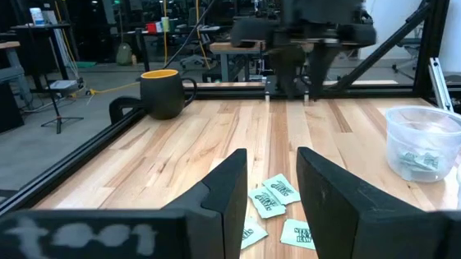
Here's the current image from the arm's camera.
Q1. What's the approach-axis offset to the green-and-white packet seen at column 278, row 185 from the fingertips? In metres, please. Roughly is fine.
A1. 0.23

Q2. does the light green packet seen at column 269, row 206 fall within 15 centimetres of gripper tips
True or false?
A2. false

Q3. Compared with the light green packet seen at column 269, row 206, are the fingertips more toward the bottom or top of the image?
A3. top

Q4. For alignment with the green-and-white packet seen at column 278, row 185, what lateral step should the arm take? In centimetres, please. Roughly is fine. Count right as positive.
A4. +3

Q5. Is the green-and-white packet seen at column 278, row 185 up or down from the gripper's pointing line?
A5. down

